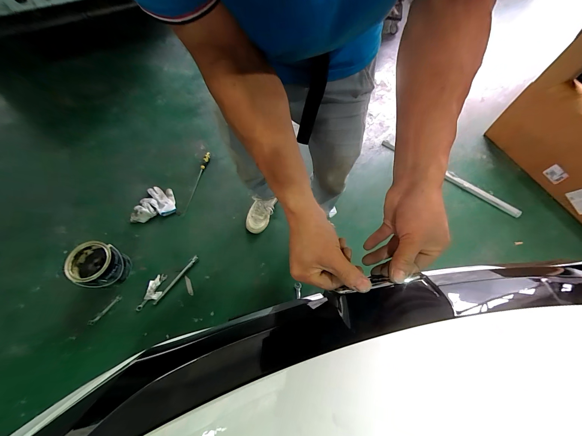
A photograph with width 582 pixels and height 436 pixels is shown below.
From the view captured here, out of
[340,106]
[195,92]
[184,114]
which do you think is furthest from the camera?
[195,92]

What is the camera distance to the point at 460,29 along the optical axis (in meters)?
0.279

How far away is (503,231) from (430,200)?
4.450 ft

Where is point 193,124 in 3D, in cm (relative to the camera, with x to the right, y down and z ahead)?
(-58.5, -56.1, 151.5)

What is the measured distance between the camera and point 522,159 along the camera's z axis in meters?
1.428

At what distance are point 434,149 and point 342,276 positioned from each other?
0.601 feet

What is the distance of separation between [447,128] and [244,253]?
39.90 inches

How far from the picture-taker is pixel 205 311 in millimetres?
1039

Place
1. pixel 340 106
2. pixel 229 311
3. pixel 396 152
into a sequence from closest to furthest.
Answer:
pixel 396 152 < pixel 340 106 < pixel 229 311

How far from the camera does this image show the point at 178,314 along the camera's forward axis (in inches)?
40.17

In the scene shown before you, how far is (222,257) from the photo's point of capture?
115.2cm

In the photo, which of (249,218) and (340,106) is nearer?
(340,106)

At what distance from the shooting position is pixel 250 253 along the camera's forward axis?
1185mm

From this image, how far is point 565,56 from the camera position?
1262mm

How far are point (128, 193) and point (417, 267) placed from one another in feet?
4.488

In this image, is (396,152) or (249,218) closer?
(396,152)

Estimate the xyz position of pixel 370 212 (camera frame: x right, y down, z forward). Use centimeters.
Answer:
(44.1, -3.0, 140.3)

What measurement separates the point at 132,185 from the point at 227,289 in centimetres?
74.2

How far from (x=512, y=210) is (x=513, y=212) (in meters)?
0.014

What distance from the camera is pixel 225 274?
112.3 centimetres

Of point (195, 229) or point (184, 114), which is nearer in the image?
point (195, 229)

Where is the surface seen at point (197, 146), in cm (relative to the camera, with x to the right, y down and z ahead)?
(-53.7, -40.9, 144.1)

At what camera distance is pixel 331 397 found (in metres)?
0.554
